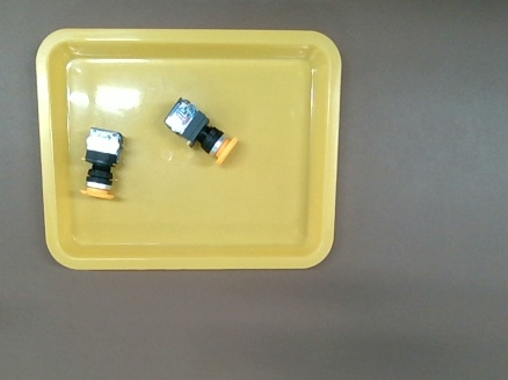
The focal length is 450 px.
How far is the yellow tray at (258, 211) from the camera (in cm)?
51.3
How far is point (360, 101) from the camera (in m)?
0.53
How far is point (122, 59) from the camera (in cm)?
51.3
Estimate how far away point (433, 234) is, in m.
0.55
